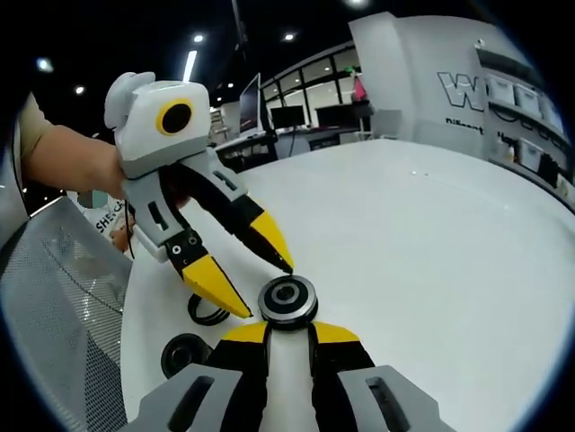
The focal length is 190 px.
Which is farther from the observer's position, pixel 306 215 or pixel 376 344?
pixel 306 215

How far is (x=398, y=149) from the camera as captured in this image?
0.591 meters

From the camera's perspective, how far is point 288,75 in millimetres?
3191

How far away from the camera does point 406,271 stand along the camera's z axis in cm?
14.7

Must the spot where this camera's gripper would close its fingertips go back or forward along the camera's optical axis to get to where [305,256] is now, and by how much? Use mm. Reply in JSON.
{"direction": "forward", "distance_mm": 66}

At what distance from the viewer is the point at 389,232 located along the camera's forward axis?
19.9 cm

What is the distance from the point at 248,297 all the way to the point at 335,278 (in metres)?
0.078

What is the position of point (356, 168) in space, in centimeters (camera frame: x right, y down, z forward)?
(15.9, -14.1, 42.2)

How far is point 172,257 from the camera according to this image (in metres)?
0.099

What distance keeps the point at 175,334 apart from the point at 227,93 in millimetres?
5164

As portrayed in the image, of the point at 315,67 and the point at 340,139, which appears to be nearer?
the point at 340,139

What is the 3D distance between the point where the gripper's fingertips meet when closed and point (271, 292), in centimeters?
2.4

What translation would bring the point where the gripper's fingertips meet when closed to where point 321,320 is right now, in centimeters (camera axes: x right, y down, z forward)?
(1.9, 0.7, 0.1)

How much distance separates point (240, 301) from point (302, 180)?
332mm

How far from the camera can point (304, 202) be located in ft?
0.984

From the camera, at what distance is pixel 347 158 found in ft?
1.723

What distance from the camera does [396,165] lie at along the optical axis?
1.372 feet

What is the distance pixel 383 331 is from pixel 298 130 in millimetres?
2350

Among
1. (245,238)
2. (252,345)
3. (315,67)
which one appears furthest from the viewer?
(315,67)

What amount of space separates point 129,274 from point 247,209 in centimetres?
24.5

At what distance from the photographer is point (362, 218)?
0.234m

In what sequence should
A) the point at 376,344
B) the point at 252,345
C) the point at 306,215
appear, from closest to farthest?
1. the point at 252,345
2. the point at 376,344
3. the point at 306,215

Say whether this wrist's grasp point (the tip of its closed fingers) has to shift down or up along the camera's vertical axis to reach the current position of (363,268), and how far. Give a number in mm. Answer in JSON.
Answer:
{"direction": "up", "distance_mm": 24}

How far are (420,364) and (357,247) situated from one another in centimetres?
13.3

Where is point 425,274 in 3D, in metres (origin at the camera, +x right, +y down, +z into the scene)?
(0.123, 0.043, 0.137)

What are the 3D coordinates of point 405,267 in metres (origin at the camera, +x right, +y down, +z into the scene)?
(0.107, 0.037, 0.150)

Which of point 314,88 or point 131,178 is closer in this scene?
point 131,178
